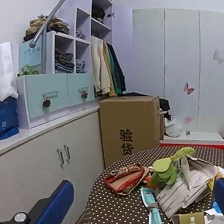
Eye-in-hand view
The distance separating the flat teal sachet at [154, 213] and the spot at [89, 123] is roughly 104.6 centimeters.
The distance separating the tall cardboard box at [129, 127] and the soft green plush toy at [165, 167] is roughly 97.0 centimeters.
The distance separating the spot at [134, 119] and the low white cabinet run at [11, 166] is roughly 92.9 centimeters.
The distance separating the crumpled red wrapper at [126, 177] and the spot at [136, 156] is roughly 19.5 centimeters.
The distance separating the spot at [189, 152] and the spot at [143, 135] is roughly 93.3 centimeters.
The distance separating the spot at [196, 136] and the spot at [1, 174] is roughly 172.8 centimeters.
